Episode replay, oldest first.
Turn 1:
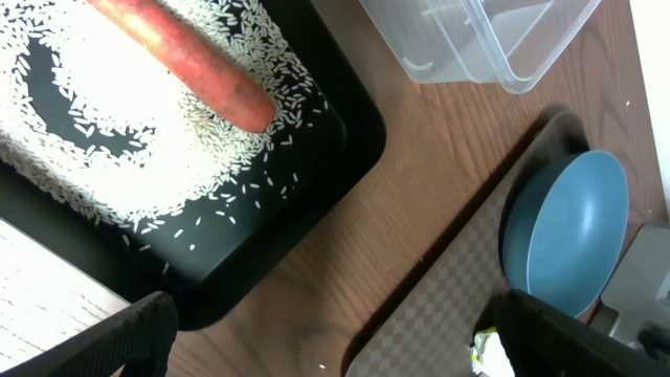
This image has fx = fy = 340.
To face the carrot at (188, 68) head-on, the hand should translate 3.2 inches to the left and 2.0 inches up.
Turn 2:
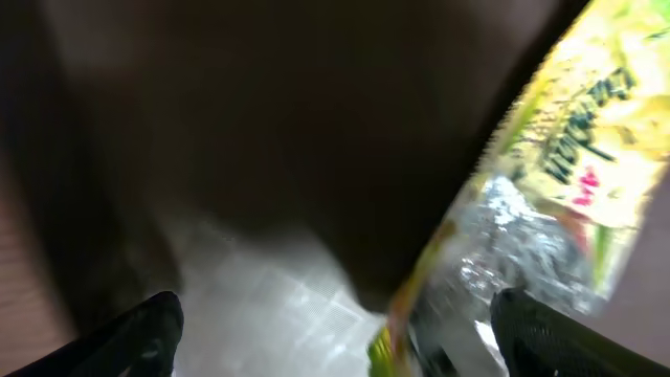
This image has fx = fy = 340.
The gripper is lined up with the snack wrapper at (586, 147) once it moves 2.9 inches to the right and 1.6 inches up.
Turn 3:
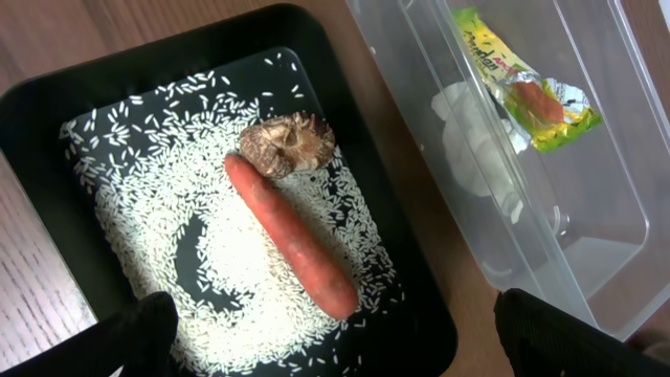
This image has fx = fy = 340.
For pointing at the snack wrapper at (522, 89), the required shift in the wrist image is up.
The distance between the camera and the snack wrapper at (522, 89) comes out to 9.5 inches.
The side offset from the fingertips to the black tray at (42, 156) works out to 6.6 inches to the left.
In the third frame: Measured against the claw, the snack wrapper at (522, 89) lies right.
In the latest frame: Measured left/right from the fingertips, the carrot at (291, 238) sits 1.1 inches to the left.
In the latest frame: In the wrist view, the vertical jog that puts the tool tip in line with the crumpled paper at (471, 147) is 0.1 inches up.
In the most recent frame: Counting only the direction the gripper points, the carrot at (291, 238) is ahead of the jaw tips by 4.5 inches.
